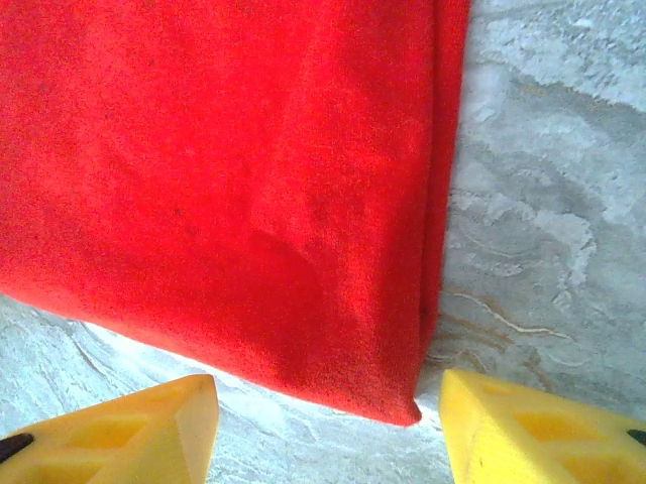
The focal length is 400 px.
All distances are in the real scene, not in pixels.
dist point 450,185 to point 240,20? Reply in plain English. -> roughly 86mm
dist point 97,447 to point 302,466? Reply in plain English. -> roughly 81mm
dist point 47,400 to point 117,250? Reply in plain English. -> roughly 109mm
Guess how far point 97,447 is from the lens. Reply in plain English. -> About 67mm.
From this vantage point, how far off is point 450,185? Reply in plain English. -> 104mm, roughly.
Of the two, point 151,364 and point 302,466, which one is farther back? Reply in plain English. -> Point 151,364 is deeper.
What's the distance to point 240,20 from the camera position? Reply in plain English. -> Somewhere near 126mm.
Point 117,250 and point 47,400: which one is nearer to the camera? Reply in plain English. -> The closer one is point 117,250.
